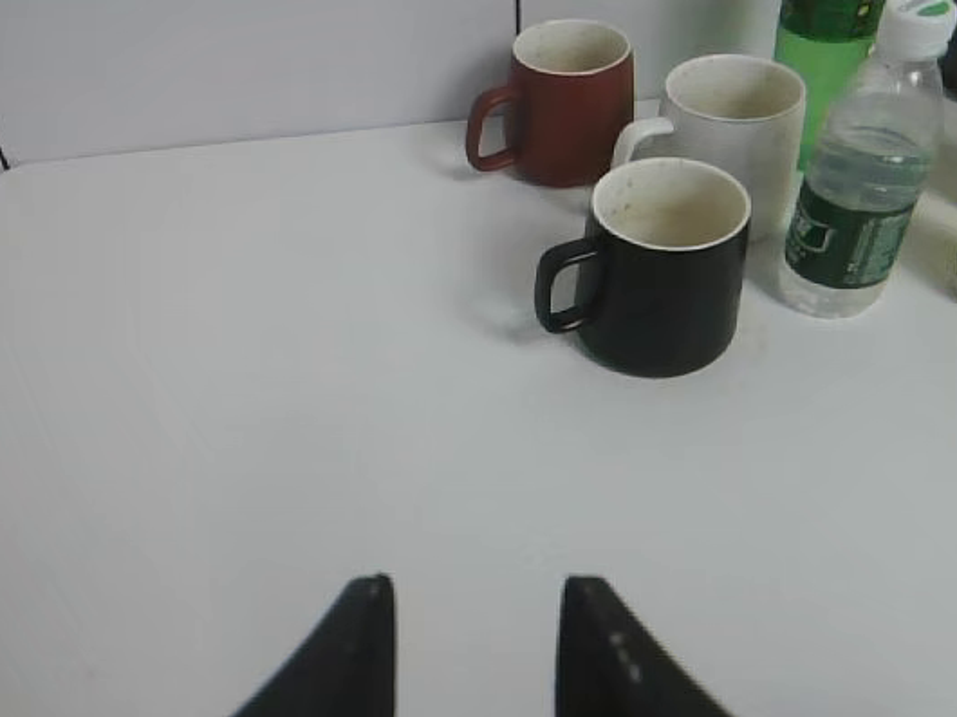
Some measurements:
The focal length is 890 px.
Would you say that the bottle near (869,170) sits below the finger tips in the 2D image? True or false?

False.

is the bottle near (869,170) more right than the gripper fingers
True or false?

True.

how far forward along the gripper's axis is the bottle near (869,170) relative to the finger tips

0.363 m.

